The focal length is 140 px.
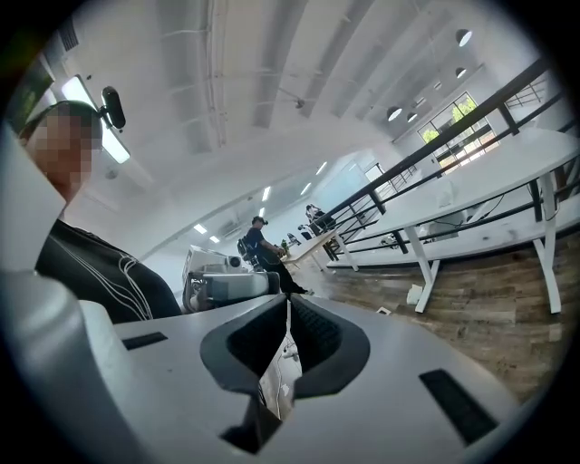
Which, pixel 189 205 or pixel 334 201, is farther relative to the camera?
pixel 334 201

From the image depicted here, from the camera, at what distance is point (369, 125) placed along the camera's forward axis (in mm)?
5227

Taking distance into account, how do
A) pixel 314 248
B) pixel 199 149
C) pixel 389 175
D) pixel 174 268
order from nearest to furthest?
pixel 389 175 < pixel 314 248 < pixel 199 149 < pixel 174 268

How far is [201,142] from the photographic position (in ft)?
8.099

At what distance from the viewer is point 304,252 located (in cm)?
211.1

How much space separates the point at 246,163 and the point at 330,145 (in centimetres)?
299.3

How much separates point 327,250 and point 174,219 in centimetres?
351.8

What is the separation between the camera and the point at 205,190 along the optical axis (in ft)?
8.941

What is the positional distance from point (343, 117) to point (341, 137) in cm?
132.5

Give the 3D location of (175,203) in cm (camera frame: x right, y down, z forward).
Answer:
(-249.5, -62.1, 246.4)

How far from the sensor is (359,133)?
4.849 metres

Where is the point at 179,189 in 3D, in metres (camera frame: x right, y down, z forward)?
(-2.430, -0.932, 2.501)

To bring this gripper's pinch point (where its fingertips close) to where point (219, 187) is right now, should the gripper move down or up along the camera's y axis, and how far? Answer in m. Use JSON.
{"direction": "up", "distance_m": 1.073}

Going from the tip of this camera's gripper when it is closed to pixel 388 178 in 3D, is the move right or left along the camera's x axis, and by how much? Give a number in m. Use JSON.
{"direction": "right", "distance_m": 1.064}

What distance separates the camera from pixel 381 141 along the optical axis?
18.057ft

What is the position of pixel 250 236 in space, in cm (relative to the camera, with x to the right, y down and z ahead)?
(-76.9, 8.4, 264.6)

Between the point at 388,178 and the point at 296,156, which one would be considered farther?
the point at 296,156

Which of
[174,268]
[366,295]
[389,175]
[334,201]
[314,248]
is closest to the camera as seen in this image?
[389,175]

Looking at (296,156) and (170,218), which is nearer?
(170,218)

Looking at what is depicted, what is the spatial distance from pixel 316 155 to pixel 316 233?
259.0 cm

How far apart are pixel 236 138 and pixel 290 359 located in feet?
15.054

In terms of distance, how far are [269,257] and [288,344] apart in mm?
1515

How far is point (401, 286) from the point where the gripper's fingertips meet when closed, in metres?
1.787

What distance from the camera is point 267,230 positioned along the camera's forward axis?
26.021 feet

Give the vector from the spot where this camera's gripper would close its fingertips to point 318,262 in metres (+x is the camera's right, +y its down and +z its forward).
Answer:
(0.769, 0.752, 3.417)

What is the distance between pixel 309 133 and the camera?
3908 mm

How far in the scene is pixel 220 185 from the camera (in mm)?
2862
